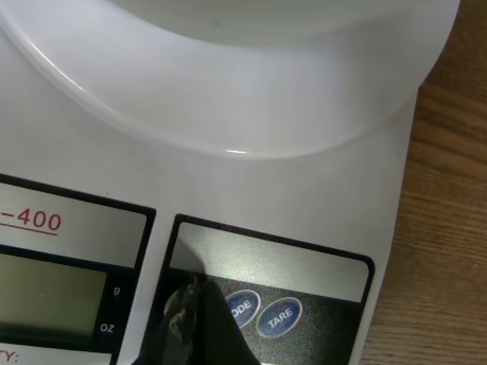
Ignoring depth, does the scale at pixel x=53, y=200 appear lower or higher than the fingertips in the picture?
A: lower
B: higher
B
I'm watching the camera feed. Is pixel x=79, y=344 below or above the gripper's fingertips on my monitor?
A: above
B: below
B
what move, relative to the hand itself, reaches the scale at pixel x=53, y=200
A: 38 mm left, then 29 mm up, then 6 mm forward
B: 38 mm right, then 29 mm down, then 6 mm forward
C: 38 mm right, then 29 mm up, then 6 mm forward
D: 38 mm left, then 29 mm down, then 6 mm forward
A
